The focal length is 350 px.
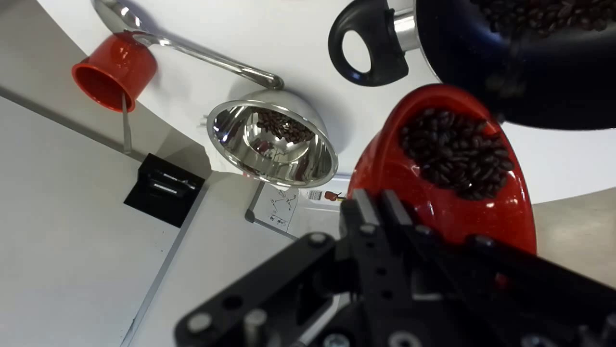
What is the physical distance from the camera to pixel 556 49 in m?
0.335

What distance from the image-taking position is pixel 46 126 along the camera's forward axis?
118.0cm

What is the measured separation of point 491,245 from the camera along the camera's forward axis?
119 mm

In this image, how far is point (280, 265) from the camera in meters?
0.108

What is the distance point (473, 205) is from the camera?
219mm

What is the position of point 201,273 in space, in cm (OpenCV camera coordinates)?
(-36.5, 34.2, 121.2)

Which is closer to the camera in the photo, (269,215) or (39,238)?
(39,238)

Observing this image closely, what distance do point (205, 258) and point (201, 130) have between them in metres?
0.693

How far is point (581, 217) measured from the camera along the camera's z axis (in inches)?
69.96

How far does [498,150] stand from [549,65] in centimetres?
19.4

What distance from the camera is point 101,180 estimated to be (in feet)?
3.895

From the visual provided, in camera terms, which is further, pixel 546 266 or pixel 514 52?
pixel 514 52

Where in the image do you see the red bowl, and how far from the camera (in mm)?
[450, 218], 216 mm

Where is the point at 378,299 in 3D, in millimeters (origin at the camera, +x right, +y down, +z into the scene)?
(18, 31, 88)

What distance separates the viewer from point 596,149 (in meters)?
0.440

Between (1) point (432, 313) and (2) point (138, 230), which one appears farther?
(2) point (138, 230)

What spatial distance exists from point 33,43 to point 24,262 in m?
0.762

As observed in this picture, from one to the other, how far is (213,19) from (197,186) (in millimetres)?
896
